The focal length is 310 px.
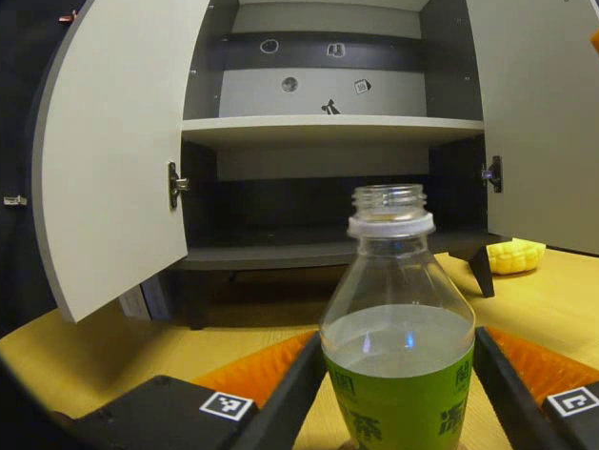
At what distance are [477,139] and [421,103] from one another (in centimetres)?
27.3

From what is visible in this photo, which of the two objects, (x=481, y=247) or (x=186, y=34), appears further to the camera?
(x=481, y=247)

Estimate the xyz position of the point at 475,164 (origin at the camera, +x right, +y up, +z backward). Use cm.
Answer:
(29.4, 11.4, -44.1)

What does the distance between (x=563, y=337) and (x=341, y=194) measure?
0.526 m

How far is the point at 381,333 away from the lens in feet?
0.349

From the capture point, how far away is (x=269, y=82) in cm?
63.5

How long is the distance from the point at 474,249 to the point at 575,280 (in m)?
0.265

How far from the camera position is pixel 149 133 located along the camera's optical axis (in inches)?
11.85

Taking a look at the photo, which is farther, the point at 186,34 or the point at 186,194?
the point at 186,194

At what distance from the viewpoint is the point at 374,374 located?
10.2 centimetres

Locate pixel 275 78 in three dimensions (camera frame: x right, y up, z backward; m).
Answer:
(-0.076, 0.373, -0.633)

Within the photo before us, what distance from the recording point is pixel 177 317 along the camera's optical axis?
0.517m

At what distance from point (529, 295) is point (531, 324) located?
0.112 meters

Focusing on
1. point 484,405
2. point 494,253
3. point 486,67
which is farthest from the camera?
point 494,253

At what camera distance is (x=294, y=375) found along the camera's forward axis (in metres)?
0.113

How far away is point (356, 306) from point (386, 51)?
0.736 m

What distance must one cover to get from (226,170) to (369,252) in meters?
0.592

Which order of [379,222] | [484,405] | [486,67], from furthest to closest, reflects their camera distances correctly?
[486,67] > [484,405] > [379,222]

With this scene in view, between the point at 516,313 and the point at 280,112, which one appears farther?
the point at 280,112

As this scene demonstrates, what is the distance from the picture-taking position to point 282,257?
0.424 m

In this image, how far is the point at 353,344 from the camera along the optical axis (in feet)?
0.363

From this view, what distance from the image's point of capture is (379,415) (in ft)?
0.345

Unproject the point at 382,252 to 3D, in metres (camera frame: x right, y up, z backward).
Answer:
(0.031, -0.012, -0.114)
